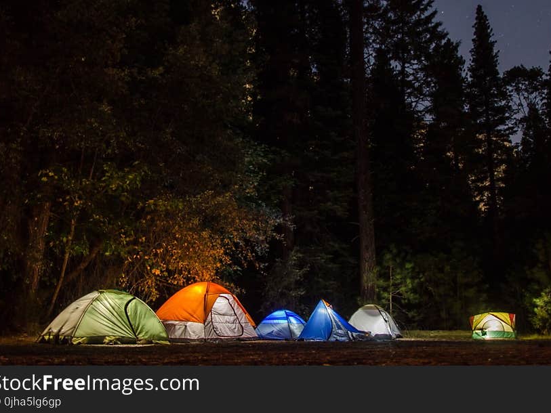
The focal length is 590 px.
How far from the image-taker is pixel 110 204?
14.7m

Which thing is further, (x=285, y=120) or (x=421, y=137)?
(x=421, y=137)

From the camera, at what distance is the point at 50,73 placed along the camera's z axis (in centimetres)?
1272

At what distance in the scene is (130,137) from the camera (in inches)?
553

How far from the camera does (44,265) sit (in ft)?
46.0

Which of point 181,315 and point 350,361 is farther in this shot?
point 181,315

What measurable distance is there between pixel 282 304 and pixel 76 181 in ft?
35.8

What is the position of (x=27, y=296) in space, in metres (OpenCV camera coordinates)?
(-5.79, 2.11, 13.74)

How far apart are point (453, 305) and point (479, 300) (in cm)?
103

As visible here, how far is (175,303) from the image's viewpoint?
46.4ft

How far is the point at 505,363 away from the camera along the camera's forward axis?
5.99 metres

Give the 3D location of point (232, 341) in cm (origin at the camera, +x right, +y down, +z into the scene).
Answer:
(-102, 317, 1374)

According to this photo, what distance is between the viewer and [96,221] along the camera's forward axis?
45.0 feet

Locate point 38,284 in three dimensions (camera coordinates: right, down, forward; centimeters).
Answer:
(-595, 195, 1479)

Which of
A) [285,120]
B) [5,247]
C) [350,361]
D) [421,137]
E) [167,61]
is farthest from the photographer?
[421,137]

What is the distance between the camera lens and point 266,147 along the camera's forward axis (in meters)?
21.6

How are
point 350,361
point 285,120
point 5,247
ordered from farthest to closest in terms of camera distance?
point 285,120
point 5,247
point 350,361

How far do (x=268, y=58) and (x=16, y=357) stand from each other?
51.9ft

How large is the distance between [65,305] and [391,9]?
634 inches

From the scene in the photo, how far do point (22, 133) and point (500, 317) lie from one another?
14099mm

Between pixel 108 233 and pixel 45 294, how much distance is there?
238 centimetres

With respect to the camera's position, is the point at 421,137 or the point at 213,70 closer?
the point at 213,70

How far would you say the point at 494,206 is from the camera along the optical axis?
32586mm
